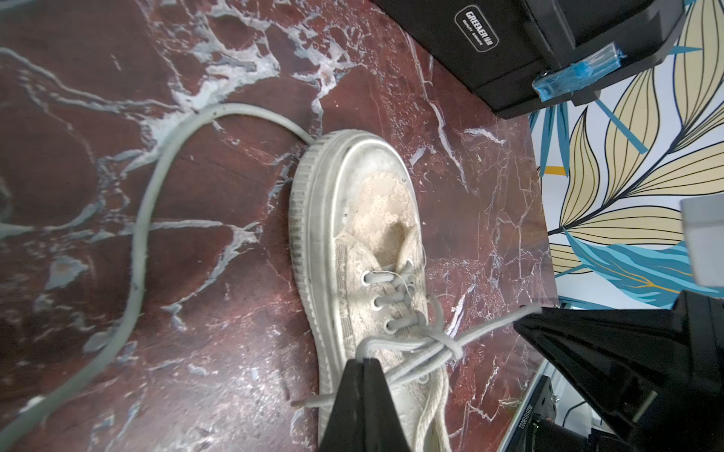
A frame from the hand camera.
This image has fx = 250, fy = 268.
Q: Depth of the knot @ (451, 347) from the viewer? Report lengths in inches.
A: about 5 in
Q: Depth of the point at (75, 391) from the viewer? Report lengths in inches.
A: about 4 in
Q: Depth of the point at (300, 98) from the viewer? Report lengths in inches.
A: about 7 in
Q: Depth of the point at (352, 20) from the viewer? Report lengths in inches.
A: about 9 in
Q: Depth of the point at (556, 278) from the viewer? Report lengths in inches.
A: about 23 in
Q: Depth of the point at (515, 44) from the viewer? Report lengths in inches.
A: about 10 in
